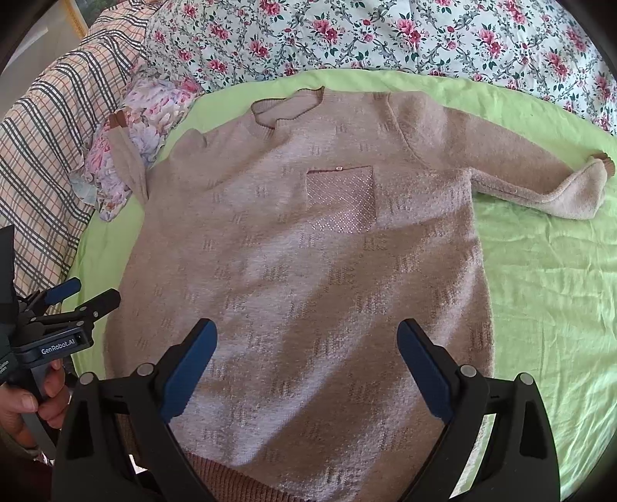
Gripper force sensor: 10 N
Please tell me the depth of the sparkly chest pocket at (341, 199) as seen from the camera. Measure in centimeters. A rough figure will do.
26 centimeters

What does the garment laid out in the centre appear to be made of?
It appears to be made of a soft knitted fabric.

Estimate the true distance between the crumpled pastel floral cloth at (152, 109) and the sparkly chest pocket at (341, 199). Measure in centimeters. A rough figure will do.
59 centimeters

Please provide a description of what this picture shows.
A brownish-beige long-sleeved sweater is spread out on a light green sheet, with patterned fabrics around it and dark gripper jaws in the foreground, while a hand holds another gripper device at the left.

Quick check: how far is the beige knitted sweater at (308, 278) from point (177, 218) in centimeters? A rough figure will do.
24 centimeters

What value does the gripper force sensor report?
The gripper force sensor reports 10 N.

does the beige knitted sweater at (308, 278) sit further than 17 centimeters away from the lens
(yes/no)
Yes

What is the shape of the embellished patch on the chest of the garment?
Roughly square

